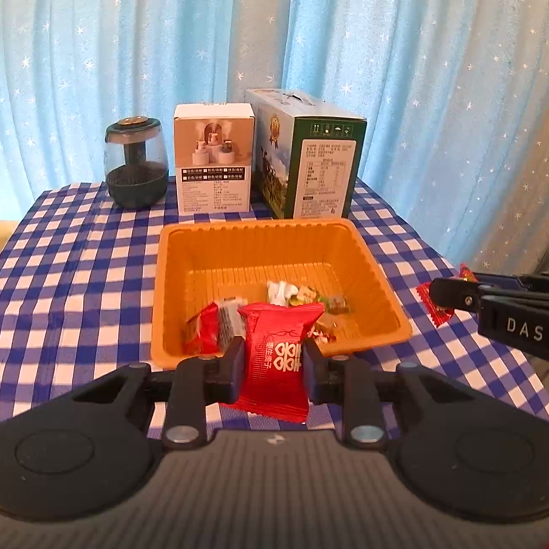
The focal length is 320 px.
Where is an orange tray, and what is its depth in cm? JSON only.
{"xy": [204, 262], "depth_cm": 43.5}
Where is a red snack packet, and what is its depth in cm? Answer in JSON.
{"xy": [273, 390], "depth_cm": 13.1}
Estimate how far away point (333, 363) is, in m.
0.101
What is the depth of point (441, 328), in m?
0.406
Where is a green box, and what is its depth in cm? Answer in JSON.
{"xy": [308, 149], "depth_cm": 44.7}
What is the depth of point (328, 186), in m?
0.502
